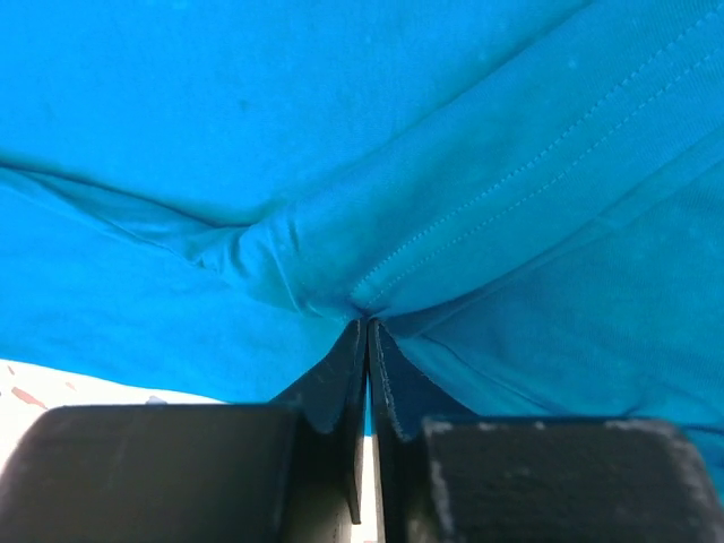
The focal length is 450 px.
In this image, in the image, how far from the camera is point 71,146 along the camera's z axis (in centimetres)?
17.8

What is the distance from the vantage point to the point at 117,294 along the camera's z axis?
0.20 m

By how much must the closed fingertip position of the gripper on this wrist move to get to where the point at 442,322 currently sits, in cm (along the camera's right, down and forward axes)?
(2.5, -0.3, 0.0)

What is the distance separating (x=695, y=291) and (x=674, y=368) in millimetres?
25

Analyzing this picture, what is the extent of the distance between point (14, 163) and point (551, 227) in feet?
0.73

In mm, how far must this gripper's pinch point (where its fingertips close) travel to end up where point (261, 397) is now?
67

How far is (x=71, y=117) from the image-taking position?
17.2cm

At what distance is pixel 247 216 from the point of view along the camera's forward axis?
0.16 meters

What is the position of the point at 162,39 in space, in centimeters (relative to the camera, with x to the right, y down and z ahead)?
(-6.9, -7.9, 14.5)

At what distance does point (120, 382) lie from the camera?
223 mm

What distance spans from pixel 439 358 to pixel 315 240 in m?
0.06

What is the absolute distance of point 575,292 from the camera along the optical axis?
0.13 metres

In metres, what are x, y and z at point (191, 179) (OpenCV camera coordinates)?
(-0.066, -0.037, 0.164)

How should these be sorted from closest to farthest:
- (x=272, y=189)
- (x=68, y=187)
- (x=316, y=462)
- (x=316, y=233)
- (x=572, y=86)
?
(x=316, y=462), (x=572, y=86), (x=316, y=233), (x=272, y=189), (x=68, y=187)

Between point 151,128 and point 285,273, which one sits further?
point 151,128

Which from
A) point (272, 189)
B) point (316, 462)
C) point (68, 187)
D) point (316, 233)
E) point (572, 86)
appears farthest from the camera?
point (68, 187)

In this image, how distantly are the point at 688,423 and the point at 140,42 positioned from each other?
0.702 feet

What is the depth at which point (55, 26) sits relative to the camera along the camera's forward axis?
15.7 cm

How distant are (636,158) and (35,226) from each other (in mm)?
241

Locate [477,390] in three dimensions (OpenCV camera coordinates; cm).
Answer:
(3.6, 3.8, 15.2)

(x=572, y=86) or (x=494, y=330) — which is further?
(x=494, y=330)

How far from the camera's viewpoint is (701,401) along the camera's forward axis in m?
0.13

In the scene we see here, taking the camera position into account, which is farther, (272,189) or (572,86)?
(272,189)

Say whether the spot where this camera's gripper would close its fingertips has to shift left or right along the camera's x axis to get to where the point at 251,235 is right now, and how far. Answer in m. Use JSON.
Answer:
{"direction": "left", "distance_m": 0.036}

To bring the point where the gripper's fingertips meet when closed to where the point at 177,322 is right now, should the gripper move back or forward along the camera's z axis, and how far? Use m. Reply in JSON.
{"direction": "forward", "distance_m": 0.046}

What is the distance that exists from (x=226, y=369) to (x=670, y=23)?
0.608ft

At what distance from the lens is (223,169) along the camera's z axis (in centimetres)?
15.7
